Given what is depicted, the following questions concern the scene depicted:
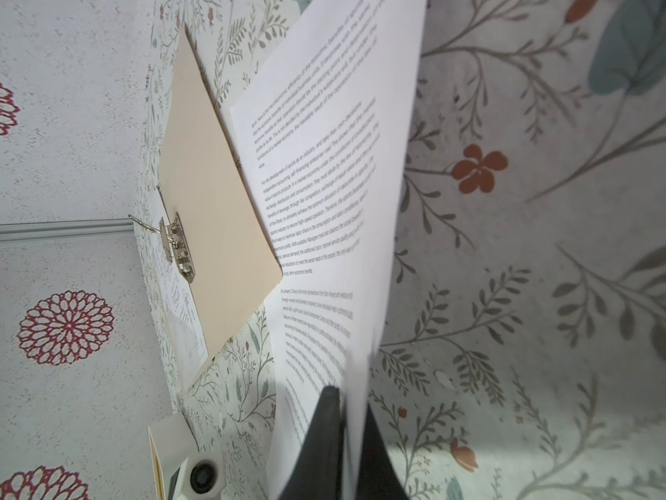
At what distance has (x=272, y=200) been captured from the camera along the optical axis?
0.22 metres

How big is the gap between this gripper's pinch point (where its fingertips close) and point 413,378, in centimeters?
5.9

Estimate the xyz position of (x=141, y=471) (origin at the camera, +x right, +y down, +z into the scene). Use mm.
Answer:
(-450, 490, 688)

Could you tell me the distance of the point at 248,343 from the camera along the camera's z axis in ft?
0.95

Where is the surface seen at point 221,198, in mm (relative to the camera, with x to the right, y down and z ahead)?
(-115, -50, 292)

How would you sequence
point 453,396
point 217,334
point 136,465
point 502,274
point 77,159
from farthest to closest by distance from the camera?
point 136,465, point 77,159, point 217,334, point 453,396, point 502,274

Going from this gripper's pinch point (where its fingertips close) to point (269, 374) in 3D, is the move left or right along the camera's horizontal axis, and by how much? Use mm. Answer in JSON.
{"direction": "left", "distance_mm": 61}

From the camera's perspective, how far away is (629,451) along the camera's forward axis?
0.267ft

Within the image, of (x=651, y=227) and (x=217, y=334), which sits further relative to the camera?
(x=217, y=334)

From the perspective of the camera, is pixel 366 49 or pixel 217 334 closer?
pixel 366 49

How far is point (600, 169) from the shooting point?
0.254ft

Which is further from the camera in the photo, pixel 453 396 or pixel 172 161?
pixel 172 161

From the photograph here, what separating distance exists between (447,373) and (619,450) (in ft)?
0.18

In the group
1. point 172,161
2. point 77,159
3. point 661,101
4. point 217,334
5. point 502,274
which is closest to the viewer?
point 661,101

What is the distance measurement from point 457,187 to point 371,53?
7.5 cm

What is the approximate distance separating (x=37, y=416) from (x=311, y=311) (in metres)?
0.82

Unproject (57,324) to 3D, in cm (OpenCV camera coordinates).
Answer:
(-67.0, 17.0, 71.1)

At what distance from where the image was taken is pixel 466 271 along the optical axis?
0.11 metres

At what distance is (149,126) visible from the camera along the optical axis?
0.51 meters

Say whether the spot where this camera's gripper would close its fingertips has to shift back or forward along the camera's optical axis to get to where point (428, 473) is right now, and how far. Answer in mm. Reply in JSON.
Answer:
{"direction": "forward", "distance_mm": 45}

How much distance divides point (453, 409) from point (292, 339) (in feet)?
0.43

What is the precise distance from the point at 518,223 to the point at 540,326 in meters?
0.03

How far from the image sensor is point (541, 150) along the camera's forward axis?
8.7cm

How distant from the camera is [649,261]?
0.239 feet

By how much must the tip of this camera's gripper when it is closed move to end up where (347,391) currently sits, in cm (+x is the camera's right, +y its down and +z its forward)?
(0.2, -0.5, -0.4)

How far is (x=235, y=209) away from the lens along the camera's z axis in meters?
0.27

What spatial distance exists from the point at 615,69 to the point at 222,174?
0.28 m
